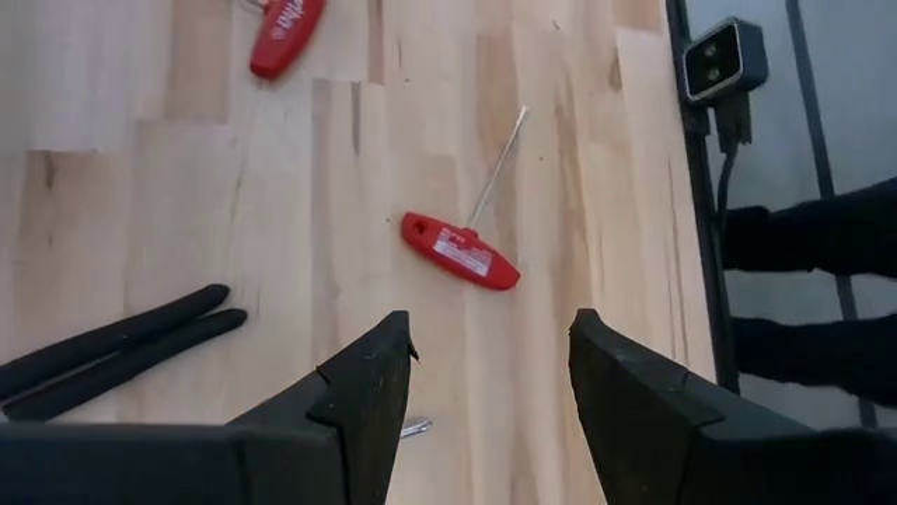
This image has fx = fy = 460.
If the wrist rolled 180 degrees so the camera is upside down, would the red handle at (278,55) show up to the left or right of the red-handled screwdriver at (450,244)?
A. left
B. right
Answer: B.
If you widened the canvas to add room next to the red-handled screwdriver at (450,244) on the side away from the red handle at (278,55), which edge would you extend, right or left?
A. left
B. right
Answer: B.
